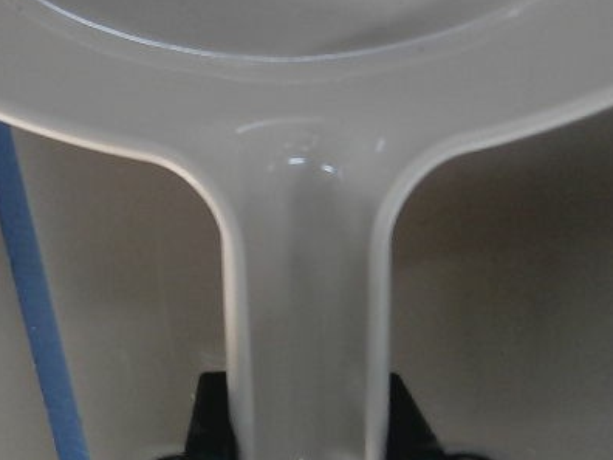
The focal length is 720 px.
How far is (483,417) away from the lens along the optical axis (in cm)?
22.3

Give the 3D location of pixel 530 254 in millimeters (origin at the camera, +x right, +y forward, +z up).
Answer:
(64, 212, -7)

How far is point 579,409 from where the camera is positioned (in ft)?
0.735

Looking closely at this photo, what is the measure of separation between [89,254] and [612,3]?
0.146 m

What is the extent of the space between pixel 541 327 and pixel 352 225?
0.330 ft

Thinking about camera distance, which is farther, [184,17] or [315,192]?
[184,17]

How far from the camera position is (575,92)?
0.472 feet

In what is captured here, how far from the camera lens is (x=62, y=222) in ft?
0.667

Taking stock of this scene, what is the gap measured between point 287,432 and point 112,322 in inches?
3.49

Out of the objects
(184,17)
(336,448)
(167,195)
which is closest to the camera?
(336,448)

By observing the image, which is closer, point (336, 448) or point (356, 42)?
point (336, 448)

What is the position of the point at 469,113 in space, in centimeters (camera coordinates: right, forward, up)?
(3.2, 14.7, 2.3)

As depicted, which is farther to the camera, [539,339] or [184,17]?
[539,339]

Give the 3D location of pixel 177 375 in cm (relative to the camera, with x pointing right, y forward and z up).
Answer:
(-3.9, 21.5, -4.4)

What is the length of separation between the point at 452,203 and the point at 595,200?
0.040m

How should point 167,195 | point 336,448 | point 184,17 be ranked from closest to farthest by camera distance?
point 336,448 < point 184,17 < point 167,195

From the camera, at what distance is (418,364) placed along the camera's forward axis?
8.60 inches

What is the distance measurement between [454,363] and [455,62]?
0.094m

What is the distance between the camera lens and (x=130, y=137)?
0.140 metres

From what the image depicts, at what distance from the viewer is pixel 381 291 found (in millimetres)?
142

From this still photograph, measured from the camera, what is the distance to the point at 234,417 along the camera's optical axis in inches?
5.39

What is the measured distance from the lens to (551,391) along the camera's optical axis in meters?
0.222

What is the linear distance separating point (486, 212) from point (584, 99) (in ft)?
0.230
